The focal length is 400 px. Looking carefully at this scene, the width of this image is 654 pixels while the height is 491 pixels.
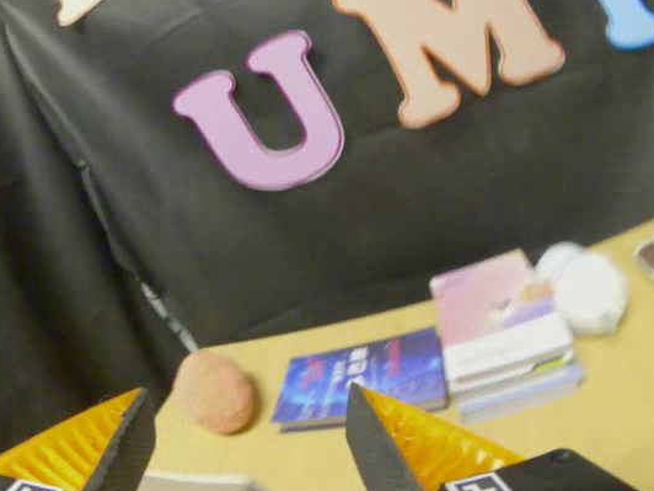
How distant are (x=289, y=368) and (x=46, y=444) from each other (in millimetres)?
670

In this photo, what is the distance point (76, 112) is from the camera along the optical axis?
0.826m

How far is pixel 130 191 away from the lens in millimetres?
911

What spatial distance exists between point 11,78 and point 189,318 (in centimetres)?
91.9

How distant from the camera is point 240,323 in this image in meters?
1.047

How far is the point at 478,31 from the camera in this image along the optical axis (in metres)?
0.632

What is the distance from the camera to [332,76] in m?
0.732

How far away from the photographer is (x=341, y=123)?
776 millimetres

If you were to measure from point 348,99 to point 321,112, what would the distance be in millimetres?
64

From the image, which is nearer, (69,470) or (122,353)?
(69,470)

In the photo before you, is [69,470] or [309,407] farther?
[309,407]

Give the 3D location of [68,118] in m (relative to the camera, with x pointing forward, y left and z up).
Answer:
(0.819, 0.640, 0.372)

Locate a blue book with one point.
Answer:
[365,377]

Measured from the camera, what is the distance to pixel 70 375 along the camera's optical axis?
27.79 inches

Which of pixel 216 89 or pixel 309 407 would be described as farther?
pixel 216 89

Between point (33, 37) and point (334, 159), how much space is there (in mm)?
905

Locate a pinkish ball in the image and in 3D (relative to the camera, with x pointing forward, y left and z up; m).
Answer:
[213,390], at (0.635, 0.187, -0.289)

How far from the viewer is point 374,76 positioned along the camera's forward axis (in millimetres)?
719

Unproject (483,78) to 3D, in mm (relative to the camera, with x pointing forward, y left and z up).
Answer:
(678, -316, 361)
